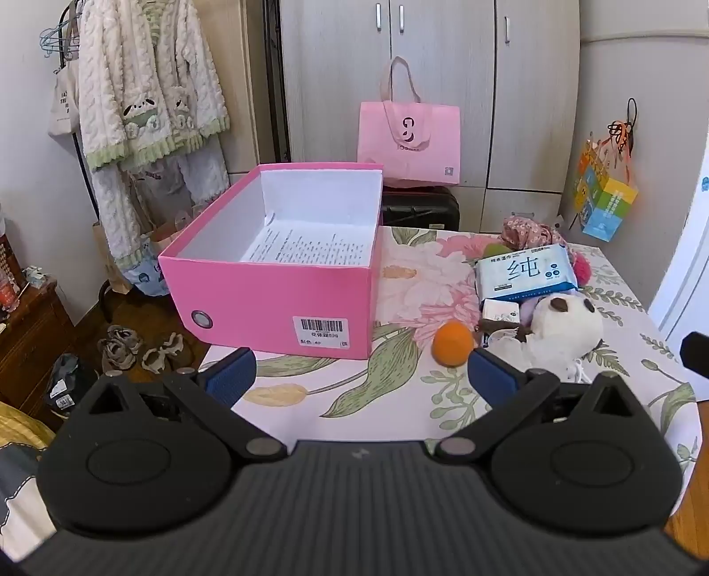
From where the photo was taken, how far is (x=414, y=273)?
0.433 m

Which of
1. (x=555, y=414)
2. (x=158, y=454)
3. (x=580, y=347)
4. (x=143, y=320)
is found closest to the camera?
(x=158, y=454)

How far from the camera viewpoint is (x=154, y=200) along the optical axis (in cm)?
129.7

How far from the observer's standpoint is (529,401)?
0.072m

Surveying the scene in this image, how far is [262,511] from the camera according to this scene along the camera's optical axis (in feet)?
0.139

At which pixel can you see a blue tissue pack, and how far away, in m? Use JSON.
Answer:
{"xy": [524, 271], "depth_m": 0.362}

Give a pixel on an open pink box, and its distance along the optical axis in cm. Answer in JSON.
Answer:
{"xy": [270, 302], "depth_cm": 27.5}

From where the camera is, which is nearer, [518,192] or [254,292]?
[254,292]

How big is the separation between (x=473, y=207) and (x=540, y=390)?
116.8 cm

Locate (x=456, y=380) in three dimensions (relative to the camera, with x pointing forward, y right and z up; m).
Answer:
(0.290, 0.092, -0.100)

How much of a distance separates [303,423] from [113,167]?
2.921ft

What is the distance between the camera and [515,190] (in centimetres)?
110.1

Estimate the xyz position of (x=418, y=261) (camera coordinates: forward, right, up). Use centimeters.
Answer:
(45.7, 8.3, 1.8)

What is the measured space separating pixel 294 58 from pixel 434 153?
1.777ft

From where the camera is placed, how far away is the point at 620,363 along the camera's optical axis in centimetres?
28.2

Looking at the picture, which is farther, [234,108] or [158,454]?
[234,108]

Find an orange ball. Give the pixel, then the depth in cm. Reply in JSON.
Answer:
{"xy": [453, 342], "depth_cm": 29.1}

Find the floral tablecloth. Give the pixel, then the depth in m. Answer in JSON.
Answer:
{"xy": [399, 399], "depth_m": 0.275}

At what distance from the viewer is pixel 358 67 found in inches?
35.05

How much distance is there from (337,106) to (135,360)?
1213 millimetres

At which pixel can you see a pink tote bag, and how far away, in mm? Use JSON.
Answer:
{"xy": [409, 142], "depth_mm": 918}

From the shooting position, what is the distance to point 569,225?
1.040 metres

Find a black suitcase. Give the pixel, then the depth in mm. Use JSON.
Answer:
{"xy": [422, 208], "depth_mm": 931}
